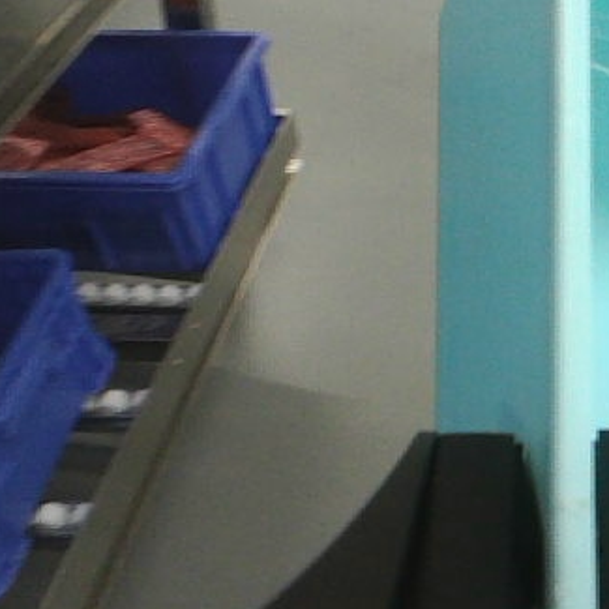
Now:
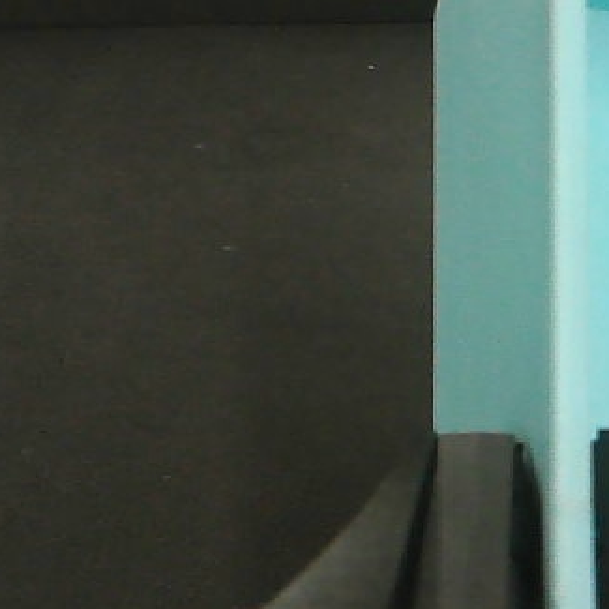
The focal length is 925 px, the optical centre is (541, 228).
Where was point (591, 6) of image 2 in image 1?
[598, 2]
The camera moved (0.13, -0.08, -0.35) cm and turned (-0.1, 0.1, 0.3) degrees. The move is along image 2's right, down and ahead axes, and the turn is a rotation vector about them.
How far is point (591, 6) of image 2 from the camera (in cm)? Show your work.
Match in image 1: (598, 2)
Lens distortion: small
Corrected for the turn = (598, 2) rotated by (0.1, -0.1, -0.3) degrees = (595, 0)
Shift in y = 0 - 6 = -6 px, too small to triangulate
Depth by eye ≈ 26.2 cm
